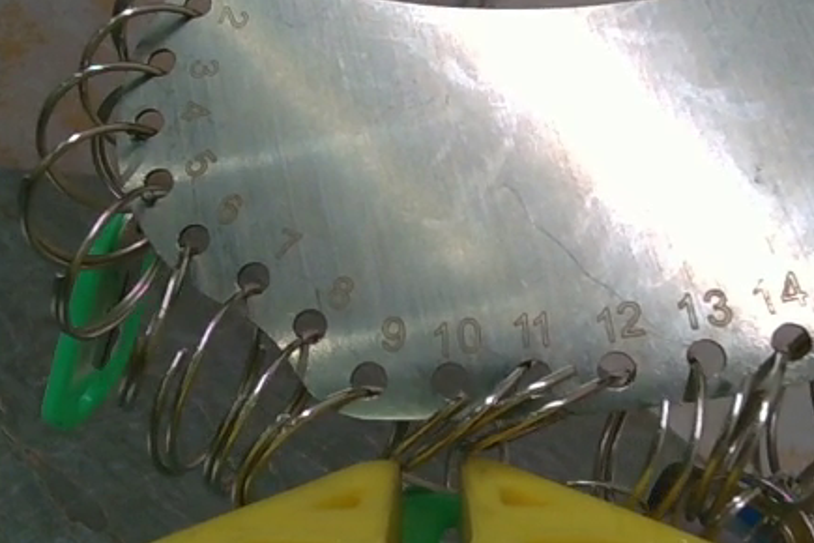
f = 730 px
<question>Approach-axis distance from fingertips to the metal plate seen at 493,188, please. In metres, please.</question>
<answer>0.015</answer>
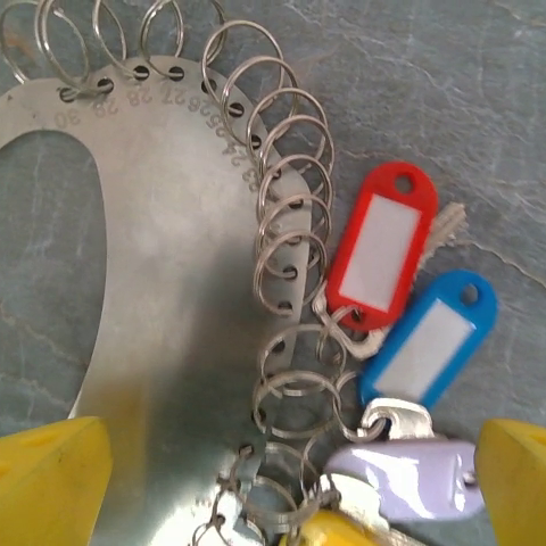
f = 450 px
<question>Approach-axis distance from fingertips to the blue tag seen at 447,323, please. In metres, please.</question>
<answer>0.036</answer>
